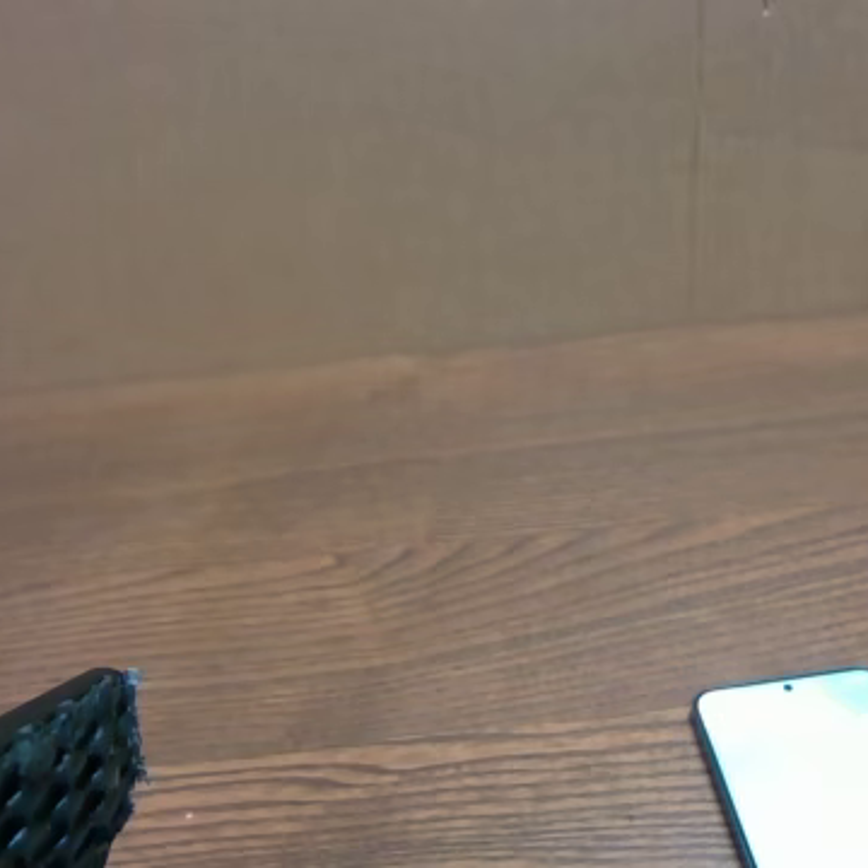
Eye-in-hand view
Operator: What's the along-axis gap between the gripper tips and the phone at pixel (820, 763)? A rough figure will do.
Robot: 12 cm
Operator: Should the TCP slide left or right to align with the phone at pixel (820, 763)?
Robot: Right
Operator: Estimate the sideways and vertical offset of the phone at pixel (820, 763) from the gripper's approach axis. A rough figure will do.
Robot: Right: 11 cm / down: 15 cm
